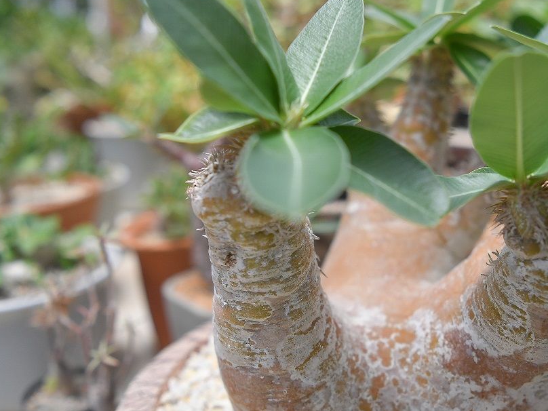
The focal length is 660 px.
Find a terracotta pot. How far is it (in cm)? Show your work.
Position in the image: (155, 263)
Edges: (146, 211), (167, 343)
Apparent size = √((167 − 146)² + (343 − 211)²) = 134 px
Physical size ≈ 10.2 cm
Distance = focal length × physical size ÷ apparent size = 660 × 10.2 ÷ 134 = 50.2 cm
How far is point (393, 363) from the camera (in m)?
0.266
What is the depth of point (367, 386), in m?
0.262
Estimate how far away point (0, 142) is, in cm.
63.9
